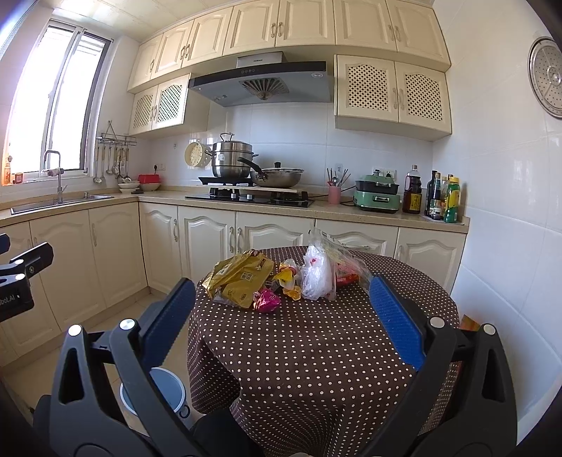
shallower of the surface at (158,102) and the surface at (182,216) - The surface at (182,216)
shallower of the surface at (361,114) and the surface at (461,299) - The surface at (461,299)
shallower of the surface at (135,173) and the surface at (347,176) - The surface at (347,176)
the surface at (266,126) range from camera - 1.5 m
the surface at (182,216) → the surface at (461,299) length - 1.6 m
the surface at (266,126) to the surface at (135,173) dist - 1.4 m
